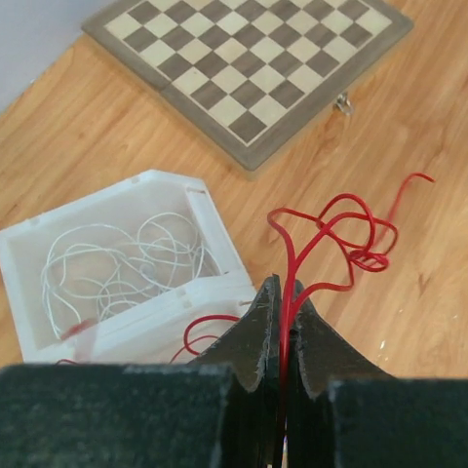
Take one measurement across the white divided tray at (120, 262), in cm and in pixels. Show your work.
True span ≈ 18.4 cm
Opposite edges: (14, 324), (229, 237)
Span in the image = sqrt((229 - 14)^2 + (324 - 237)^2) = 232 px
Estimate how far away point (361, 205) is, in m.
0.449
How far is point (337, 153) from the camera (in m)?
0.473
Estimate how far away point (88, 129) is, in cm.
47.4
